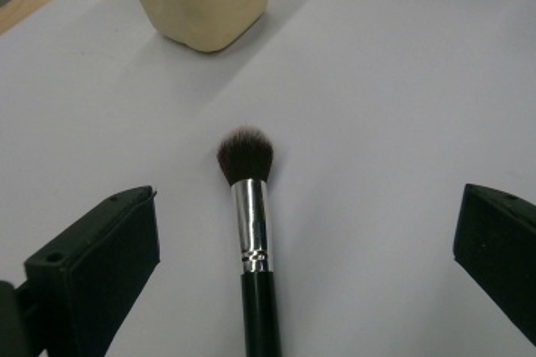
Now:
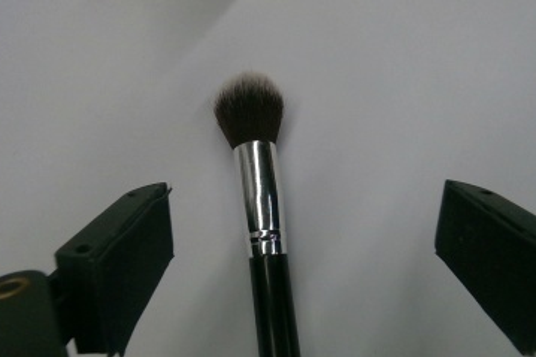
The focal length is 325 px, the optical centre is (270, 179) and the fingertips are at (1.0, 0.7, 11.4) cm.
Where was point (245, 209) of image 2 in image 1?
[239, 234]
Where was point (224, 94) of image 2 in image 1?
[224, 143]
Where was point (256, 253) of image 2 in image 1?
[246, 270]
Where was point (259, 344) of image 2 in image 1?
[247, 352]
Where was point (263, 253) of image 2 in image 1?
[253, 270]
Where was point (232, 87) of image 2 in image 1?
[230, 137]
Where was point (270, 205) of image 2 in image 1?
[260, 230]
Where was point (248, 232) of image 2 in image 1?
[240, 253]
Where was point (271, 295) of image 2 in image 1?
[258, 306]
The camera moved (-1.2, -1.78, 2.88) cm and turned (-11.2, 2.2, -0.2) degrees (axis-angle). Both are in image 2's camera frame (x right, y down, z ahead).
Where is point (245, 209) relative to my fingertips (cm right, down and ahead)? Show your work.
Same point in image 1: (239, 234)
Lens distortion: small
Corrected for the turn = (239, 234) rotated by (11.2, -2.2, 0.2) degrees = (227, 170)
Disparity in y = 170 - 209 = -39 px
Pixels from centre = 170 - 179 = -9 px
Depth = (focal length × move down - pixels from centre × move ahead) / disparity = (325 × (-1.78) - (-9) × 2.88) / (-39) = (-578.5 - (-25.92)) / (-39) = -552.58 / (-39) = 14.2 cm
Right of the camera = (x - centre x) × depth / focal length = (245 - 270) × 14.2 / 325 = -1.1 cm
Down from the camera = (y - centre y) × depth / focal length = (209 - 179) × 14.2 / 325 = 1.3 cm
From the fingertips = (right, down, depth) - fingertips = (-1.1, 1.3, 14.2) - (1.0, 0.7, 11.4) = (-2.1, 0.6, 2.8) cm
Between the fingers? no
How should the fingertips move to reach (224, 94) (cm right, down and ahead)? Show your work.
Same point in image 1: (224, 143)
Lens distortion: small
Corrected for the turn = (224, 143) rotated by (11.2, -2.2, 0.2) degrees = (209, 76)
Disparity in y = 76 - 94 = -18 px
Pixels from centre = 76 - 179 = -103 px
Depth = (focal length × move down - pixels from centre × move ahead) / disparity = (325 × (-1.78) - (-103) × 2.88) / (-18) = (-578.5 - (-296.64)) / (-18) = -281.86 / (-18) = 15.7 cm
Right of the camera = (x - centre x) × depth / focal length = (224 - 270) × 15.7 / 325 = -2.2 cm
Down from the camera = (y - centre y) × depth / focal length = (94 - 179) × 15.7 / 325 = -4.1 cm
From the fingertips = (right, down, depth) - fingertips = (-2.2, -4.1, 15.7) - (1.0, 0.7, 11.4) = (-3.2, -4.8, 4.3) cm
Between the fingers? no
